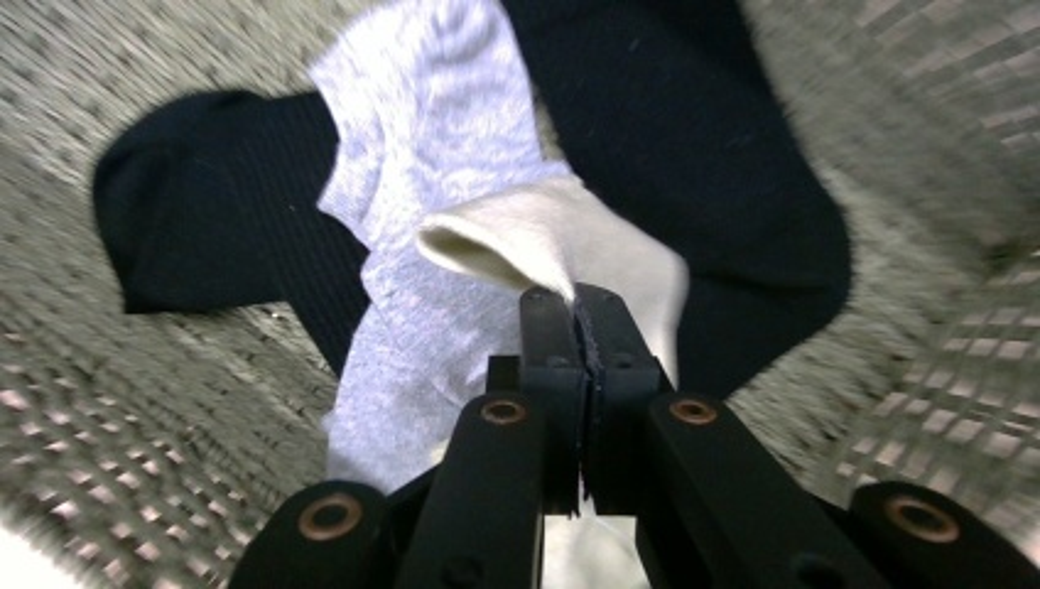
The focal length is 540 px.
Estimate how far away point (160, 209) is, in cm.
17.9
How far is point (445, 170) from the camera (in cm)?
17.0
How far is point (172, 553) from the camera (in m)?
0.15
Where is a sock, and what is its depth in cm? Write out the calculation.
Pixel: (678, 141)
Edges: (606, 202), (782, 115)
Apparent span = √((782 - 606)² + (202 - 115)²) = 196 px
True span ≈ 6.5 cm
Distance = focal length · true span / apparent span = 540 · 6.5 / 196 = 17.9 cm
